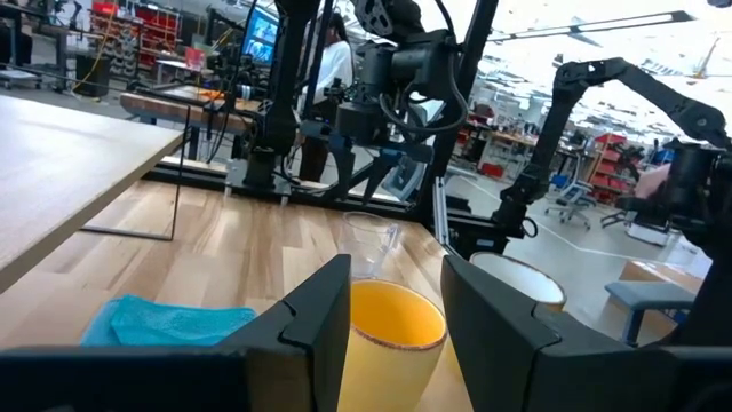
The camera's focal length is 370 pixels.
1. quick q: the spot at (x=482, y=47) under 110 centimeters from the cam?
Yes.
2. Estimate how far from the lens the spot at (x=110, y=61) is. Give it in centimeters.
380.5
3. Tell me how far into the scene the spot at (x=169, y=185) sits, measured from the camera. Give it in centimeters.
68.9
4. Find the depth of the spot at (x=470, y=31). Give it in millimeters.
737
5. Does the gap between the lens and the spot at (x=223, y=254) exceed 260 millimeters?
Yes.
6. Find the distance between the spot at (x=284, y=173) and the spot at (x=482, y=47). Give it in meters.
0.474
